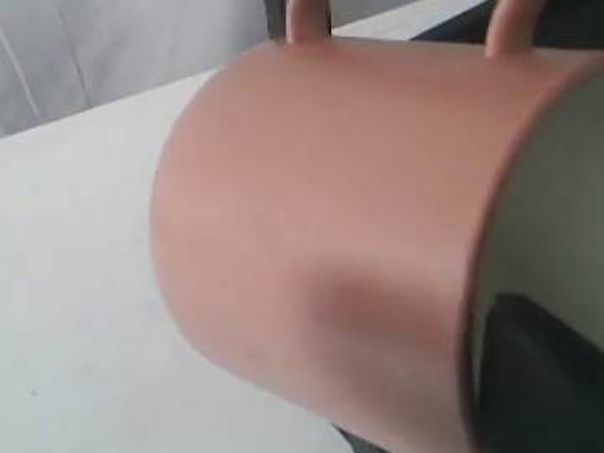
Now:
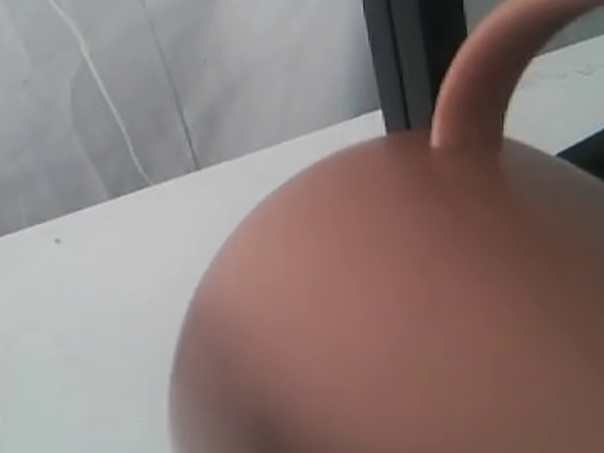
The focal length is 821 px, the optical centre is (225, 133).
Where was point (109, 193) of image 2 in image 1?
[5, 131]
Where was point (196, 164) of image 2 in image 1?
[89, 105]
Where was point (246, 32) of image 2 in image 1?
out of view
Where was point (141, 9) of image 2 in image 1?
out of view
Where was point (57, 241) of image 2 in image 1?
out of view
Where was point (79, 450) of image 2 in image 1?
out of view
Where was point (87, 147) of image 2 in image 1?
out of view
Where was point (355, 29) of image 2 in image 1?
out of view
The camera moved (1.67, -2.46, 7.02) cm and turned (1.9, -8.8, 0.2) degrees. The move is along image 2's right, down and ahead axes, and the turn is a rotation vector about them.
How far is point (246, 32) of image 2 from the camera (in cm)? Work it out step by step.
Match in image 1: out of view, so can't triangulate
Depth ≈ 65.0 cm
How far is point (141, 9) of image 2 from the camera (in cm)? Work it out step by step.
Match in image 1: out of view, so can't triangulate
Depth ≈ 62.8 cm
